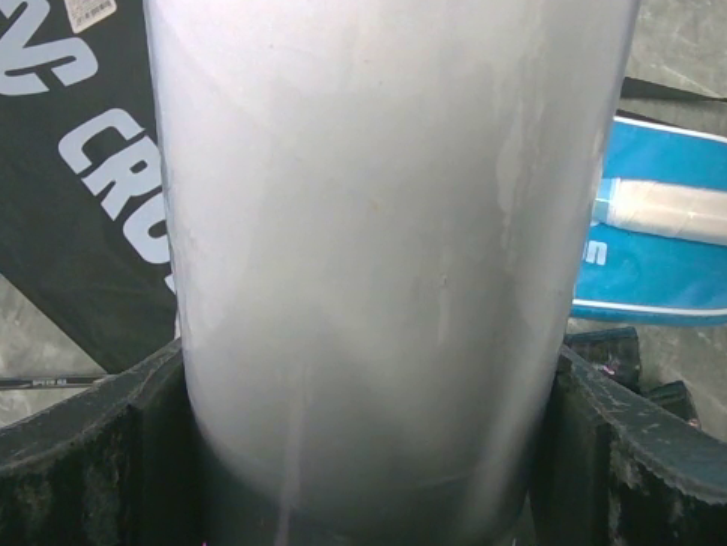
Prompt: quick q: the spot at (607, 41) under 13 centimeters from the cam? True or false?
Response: true

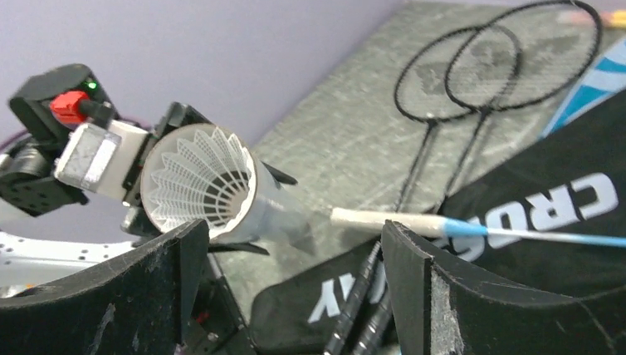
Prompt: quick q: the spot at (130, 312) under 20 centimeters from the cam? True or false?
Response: true

